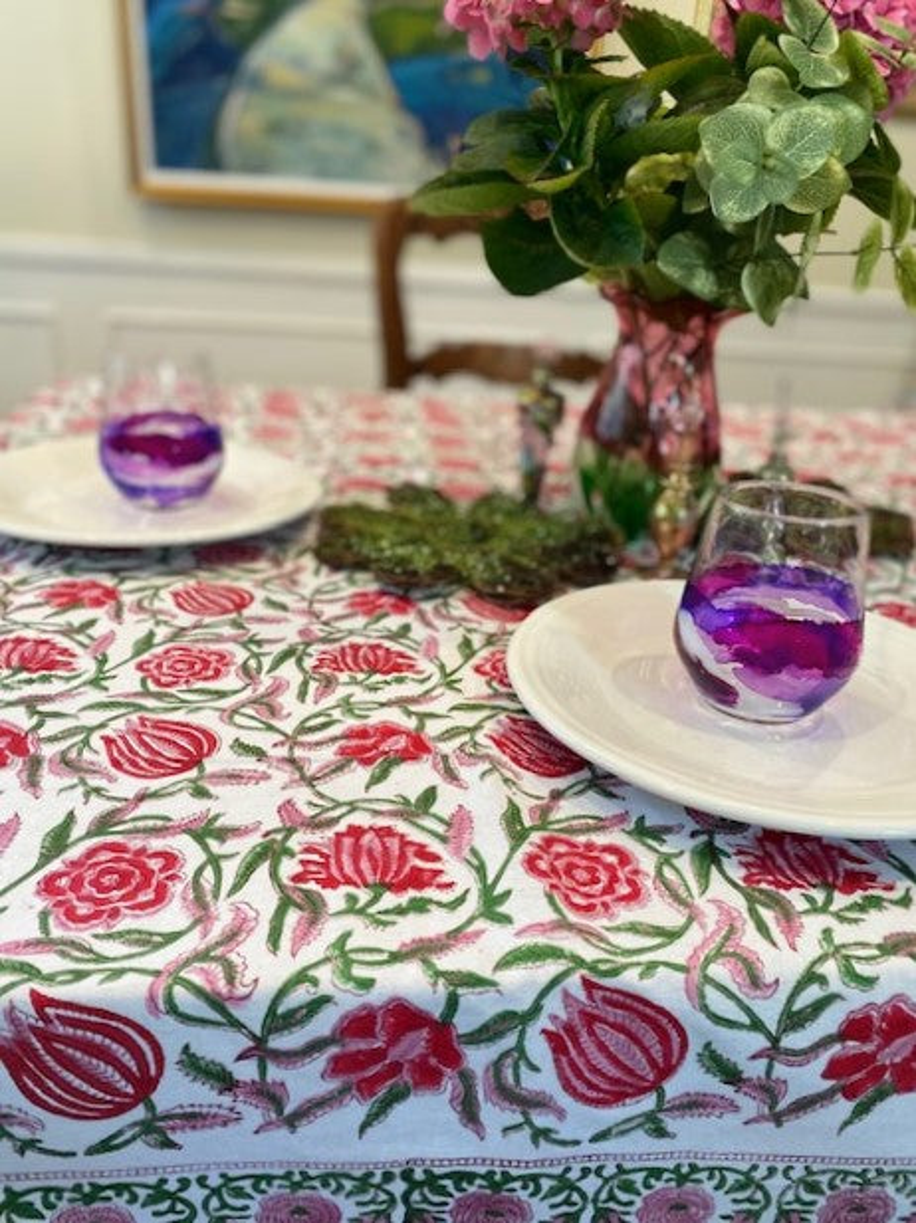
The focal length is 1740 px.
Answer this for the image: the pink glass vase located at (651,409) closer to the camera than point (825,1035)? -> no
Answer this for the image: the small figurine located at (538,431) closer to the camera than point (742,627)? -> no
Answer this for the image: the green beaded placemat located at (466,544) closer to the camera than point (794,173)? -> no
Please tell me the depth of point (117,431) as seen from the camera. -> 129.1 cm
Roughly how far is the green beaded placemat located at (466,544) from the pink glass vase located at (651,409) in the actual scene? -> 16.7 cm
